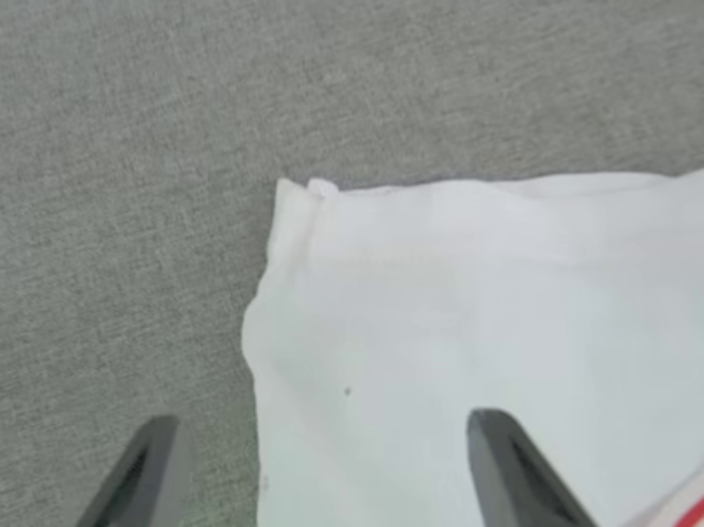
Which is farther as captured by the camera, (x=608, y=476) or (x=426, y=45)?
(x=426, y=45)

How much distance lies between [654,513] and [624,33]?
0.152 meters

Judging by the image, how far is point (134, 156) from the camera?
9.46 inches

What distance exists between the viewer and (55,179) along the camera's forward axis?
24.1 cm

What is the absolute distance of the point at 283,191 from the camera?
0.748 feet

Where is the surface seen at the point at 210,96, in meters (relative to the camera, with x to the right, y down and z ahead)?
(-0.048, -0.057, 0.245)

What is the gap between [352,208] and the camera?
224 millimetres

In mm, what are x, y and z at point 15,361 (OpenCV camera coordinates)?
(-107, 31, 221)

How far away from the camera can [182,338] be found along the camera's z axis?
21.7 cm

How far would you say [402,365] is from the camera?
8.13 inches

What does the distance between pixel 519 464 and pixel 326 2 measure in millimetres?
204

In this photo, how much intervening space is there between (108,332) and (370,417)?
0.087 m

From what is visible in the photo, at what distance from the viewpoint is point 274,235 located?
0.738 feet

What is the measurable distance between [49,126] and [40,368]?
0.283 feet

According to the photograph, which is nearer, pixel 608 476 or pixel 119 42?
pixel 608 476

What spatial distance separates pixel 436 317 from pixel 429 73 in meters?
0.084

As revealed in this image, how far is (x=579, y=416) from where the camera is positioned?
0.194m

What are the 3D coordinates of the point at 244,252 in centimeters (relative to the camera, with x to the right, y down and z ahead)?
(-3.3, -0.3, 22.4)

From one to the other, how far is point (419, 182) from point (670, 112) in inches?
3.19

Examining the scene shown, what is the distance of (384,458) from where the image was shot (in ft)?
0.654
